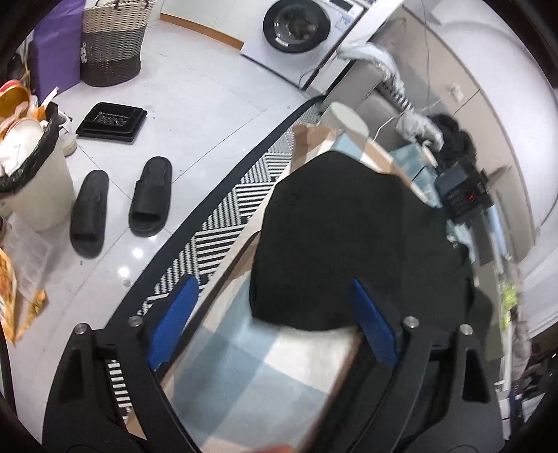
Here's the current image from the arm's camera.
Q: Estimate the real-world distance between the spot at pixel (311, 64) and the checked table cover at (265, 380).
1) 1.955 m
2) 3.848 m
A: 1) 1.955 m
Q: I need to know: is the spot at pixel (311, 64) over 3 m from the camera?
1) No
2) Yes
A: 1) No
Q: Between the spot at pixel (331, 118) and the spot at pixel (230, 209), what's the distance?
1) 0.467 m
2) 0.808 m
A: 2) 0.808 m
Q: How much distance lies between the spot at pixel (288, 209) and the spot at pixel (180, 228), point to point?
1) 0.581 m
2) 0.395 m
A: 1) 0.581 m
